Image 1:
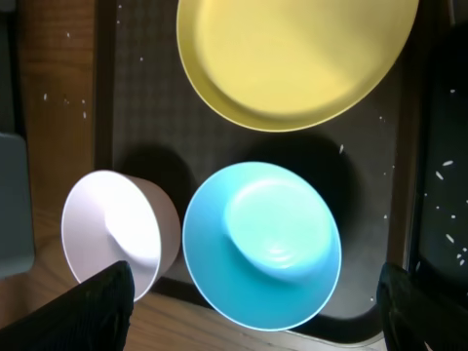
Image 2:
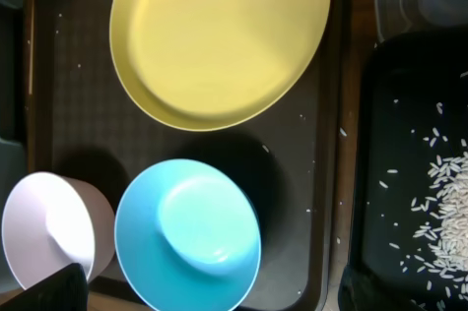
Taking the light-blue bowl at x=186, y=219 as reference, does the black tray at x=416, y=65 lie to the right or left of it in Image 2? Right
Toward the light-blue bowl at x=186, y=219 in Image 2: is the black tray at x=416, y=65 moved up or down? Down
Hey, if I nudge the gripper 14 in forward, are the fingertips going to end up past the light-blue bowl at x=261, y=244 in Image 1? Yes
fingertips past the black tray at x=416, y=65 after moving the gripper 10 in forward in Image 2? Yes
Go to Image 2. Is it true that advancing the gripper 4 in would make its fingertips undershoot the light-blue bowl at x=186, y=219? Yes
